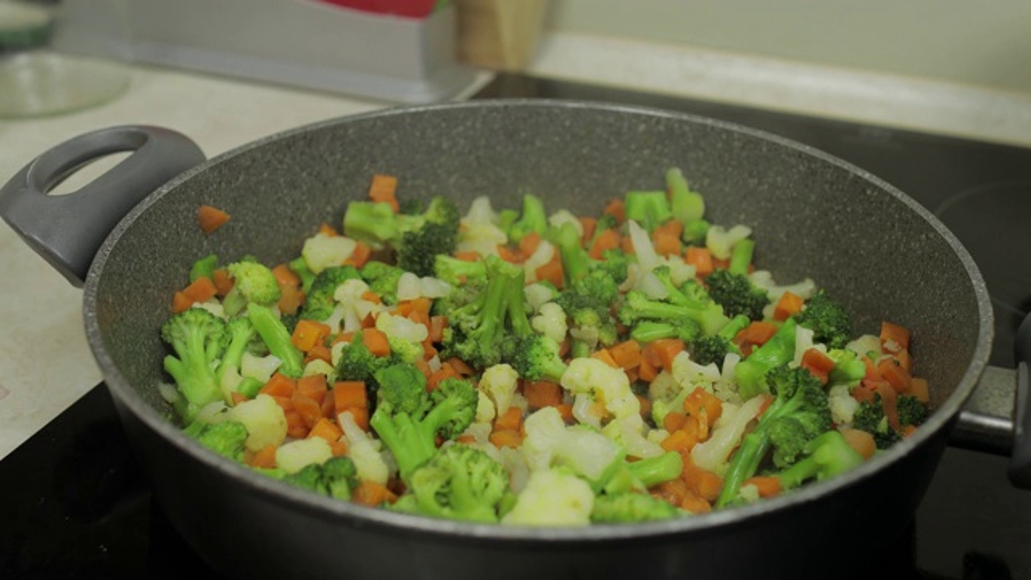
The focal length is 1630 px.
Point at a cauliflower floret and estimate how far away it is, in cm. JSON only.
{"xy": [553, 500], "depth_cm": 51.4}
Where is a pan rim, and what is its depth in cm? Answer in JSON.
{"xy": [509, 530], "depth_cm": 46.5}
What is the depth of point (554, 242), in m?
0.722
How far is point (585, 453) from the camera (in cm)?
55.7
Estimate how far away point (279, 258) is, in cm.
71.5
